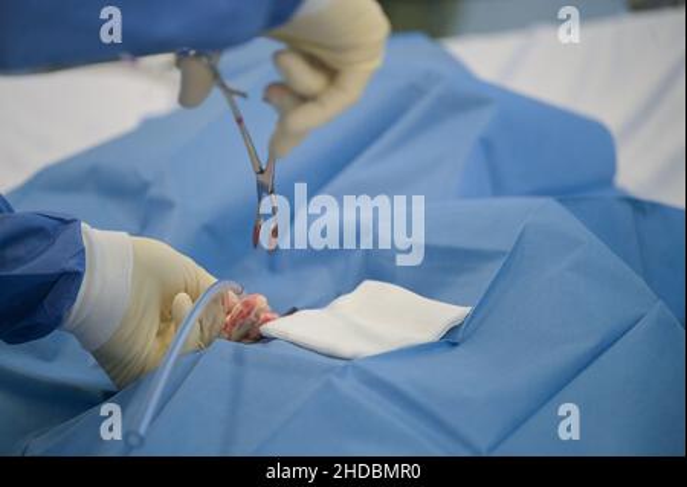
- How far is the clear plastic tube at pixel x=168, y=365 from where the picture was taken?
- Approx. 82.4 centimetres.
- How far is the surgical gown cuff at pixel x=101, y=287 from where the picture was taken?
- Approx. 86.2 centimetres.
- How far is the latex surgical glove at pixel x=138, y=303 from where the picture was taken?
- Approx. 89.2 centimetres.
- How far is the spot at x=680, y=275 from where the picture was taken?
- Approx. 112.5 centimetres.
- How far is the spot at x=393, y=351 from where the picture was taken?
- Approx. 86.0 centimetres.
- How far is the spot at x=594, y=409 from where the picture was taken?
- Approx. 84.3 centimetres.
